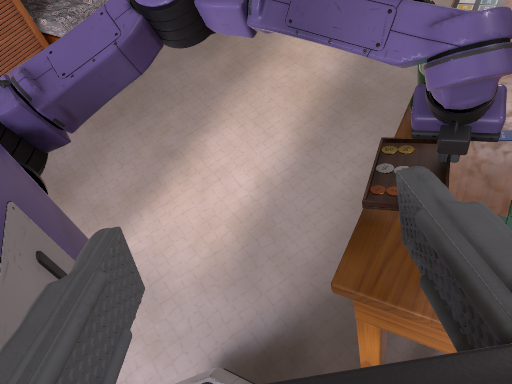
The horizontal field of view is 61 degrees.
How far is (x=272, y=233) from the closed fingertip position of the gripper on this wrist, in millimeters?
1513

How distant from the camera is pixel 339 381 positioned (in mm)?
62

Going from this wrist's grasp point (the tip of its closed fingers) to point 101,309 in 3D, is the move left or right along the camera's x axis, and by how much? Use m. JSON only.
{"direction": "left", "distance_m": 0.047}

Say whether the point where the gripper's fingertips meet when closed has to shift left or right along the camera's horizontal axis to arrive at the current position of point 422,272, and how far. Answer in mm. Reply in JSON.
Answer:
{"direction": "right", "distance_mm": 49}

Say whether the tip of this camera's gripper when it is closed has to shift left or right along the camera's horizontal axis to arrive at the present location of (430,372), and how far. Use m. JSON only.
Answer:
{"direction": "right", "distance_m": 0.022}

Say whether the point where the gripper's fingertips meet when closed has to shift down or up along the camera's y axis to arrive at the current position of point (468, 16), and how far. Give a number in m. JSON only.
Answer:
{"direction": "up", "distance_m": 0.164}

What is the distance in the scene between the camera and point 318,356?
1336mm

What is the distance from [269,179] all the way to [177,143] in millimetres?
548

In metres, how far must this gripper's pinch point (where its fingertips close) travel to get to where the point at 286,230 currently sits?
1.510

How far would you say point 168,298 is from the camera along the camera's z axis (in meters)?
1.578

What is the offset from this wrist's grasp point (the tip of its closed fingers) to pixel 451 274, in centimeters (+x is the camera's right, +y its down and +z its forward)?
(4.5, 0.5, -4.8)

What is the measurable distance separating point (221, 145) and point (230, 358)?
99.0 centimetres

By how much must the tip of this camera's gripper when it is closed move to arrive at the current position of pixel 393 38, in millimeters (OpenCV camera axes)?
(129, -161, 261)

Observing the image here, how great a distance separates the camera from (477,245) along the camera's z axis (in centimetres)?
9.8

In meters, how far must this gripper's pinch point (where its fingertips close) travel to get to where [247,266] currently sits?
1.461

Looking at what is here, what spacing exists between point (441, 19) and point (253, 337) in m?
1.218

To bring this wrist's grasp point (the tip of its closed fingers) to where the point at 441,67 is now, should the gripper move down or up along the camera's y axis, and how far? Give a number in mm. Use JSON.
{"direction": "up", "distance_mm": 127}

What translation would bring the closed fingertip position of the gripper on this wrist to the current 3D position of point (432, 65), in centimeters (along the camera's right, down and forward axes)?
(16.0, -13.1, 24.7)

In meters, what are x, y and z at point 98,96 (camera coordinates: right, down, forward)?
(-0.191, -0.116, 0.526)

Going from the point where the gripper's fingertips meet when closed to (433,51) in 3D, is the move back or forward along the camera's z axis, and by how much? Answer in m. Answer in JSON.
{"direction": "forward", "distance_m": 0.242}
